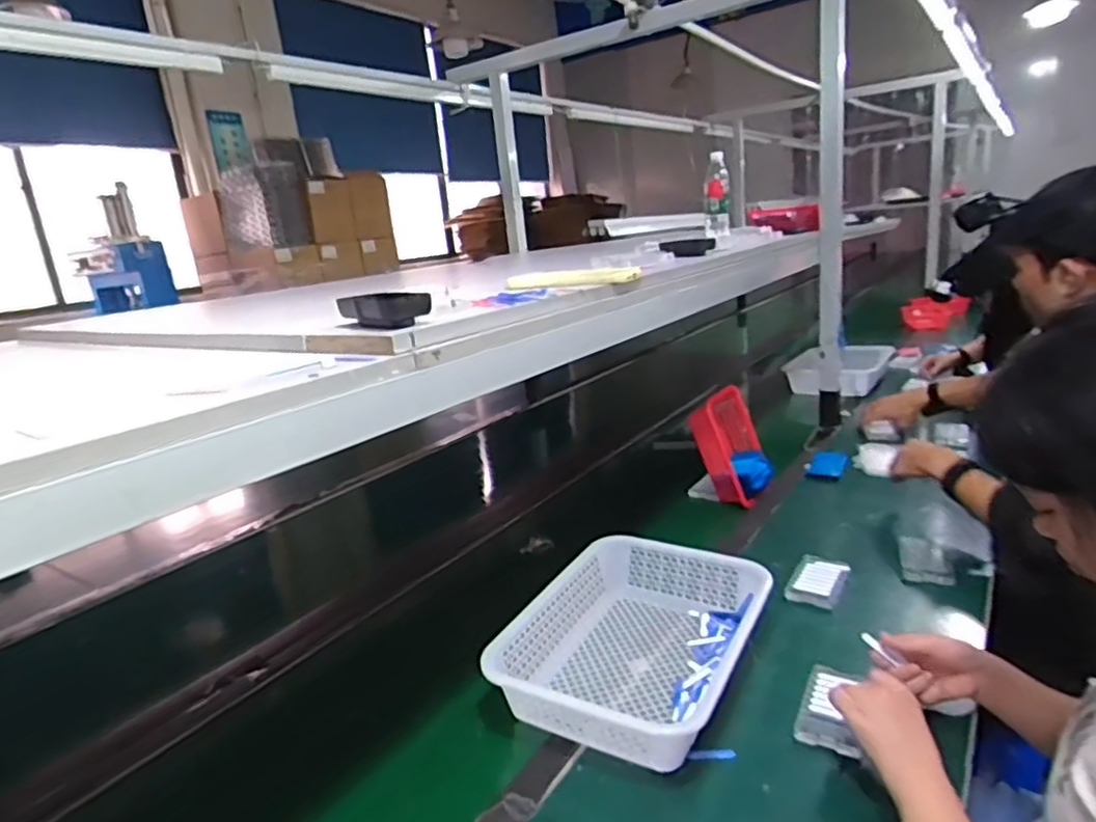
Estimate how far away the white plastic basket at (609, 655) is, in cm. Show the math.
Edges: (668, 542), (572, 742)
True size ≈ 27.6 cm
Size in pixels = √((668 − 572)² + (742 − 542)²) = 222 px
Focal length ≈ 670 px
Depth = focal length × true size ÷ size in pixels = 670 × 27.6 ÷ 222 = 83.3 cm
